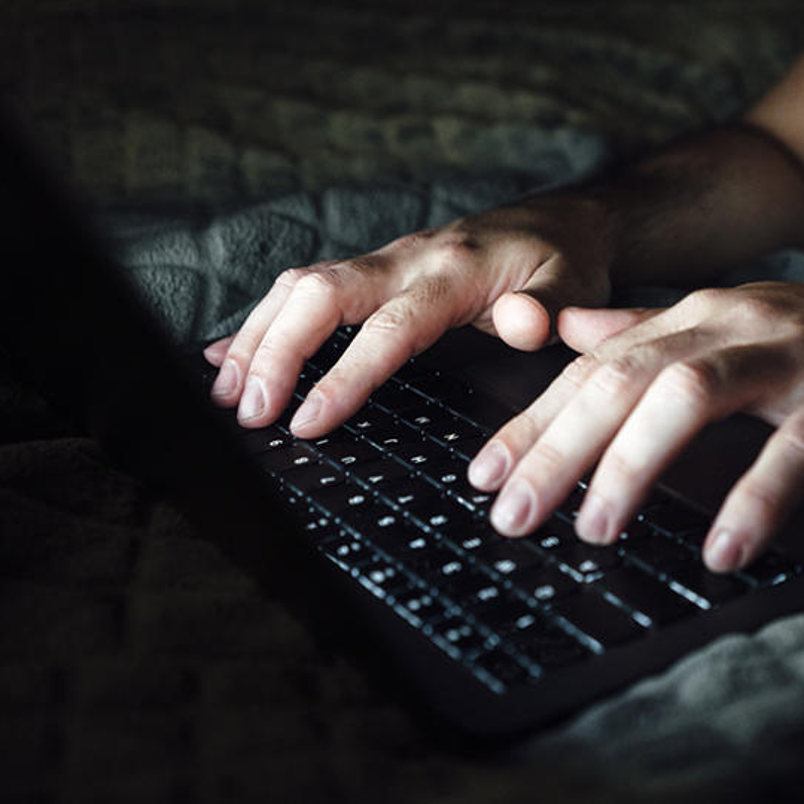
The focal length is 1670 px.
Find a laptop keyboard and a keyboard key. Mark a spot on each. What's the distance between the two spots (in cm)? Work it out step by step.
Laptop keyboard: at (456, 551), depth ≈ 68.9 cm
Keyboard key: at (646, 594), depth ≈ 66.7 cm
Offset across the image ≈ 8.0 cm
Depth offset = 68.9 - 66.7 = 2.2 cm
Distance = √(offset across the image² + depth offset²) = √(8.0² + 2.2²) = 8.3 cm
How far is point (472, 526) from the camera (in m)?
0.71
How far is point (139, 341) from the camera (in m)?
0.56
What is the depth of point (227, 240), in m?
0.96
